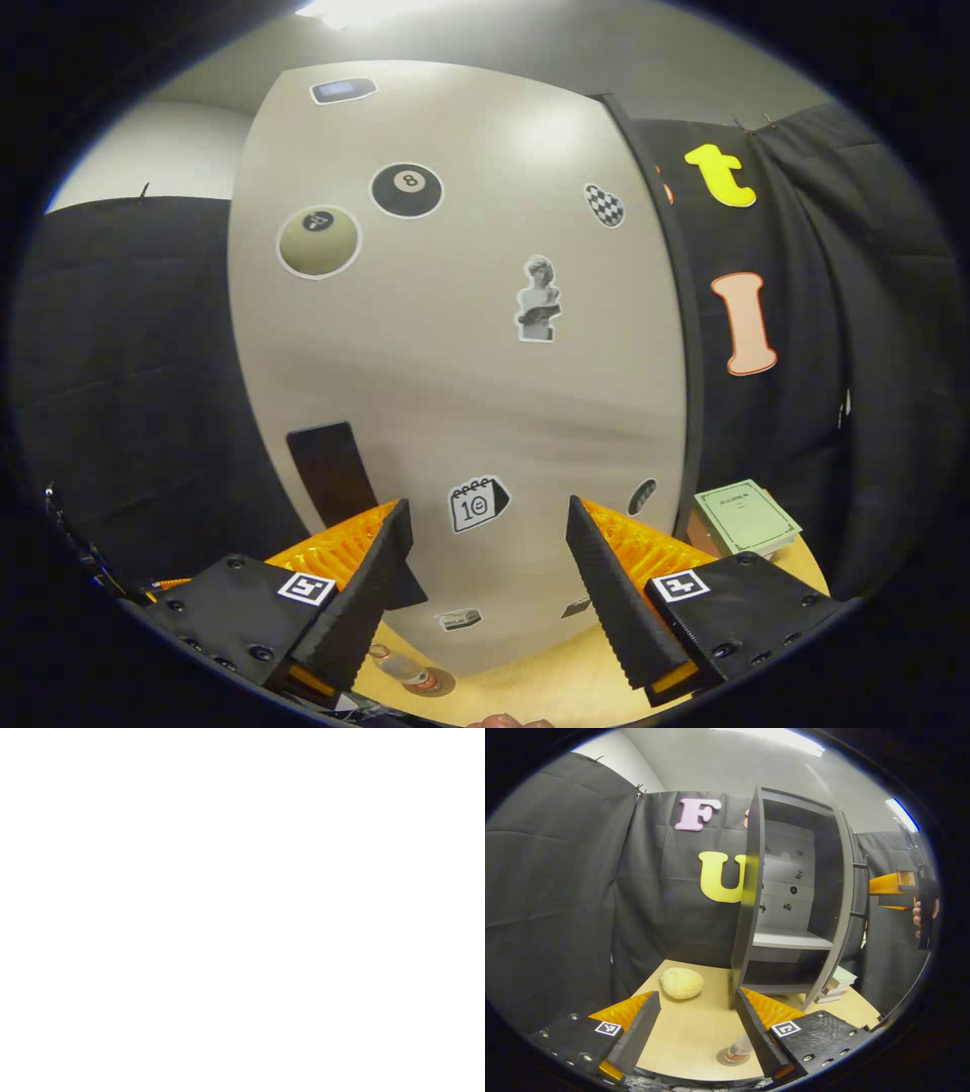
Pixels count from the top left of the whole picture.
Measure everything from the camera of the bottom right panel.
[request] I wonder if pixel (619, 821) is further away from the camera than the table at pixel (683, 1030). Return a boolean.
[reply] true
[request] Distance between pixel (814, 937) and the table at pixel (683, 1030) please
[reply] 68.1cm
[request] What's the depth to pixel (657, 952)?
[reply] 89.7cm
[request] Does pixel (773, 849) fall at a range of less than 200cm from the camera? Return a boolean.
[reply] true
